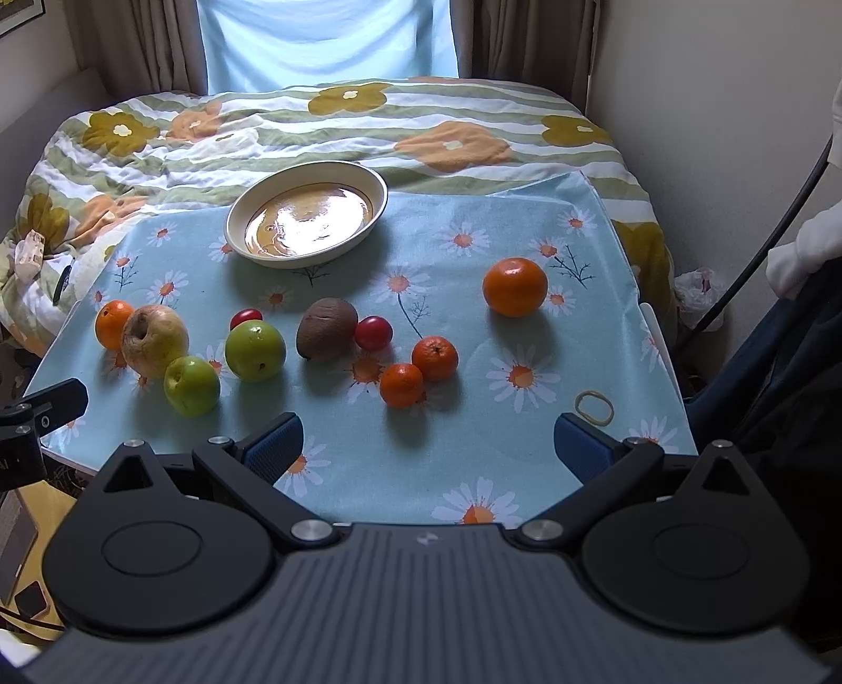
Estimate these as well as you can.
Prompt: From the camera's view, to catch the bigger orange seen at (x=513, y=283) before it topples sideways into the brown kiwi, put the support on its right or left side?
Options: left | right
Response: left

Prompt: With the photo rotated by two full turns, is the bigger orange seen at (x=513, y=283) to the left or right of the brown kiwi?
Options: right | left
Response: right

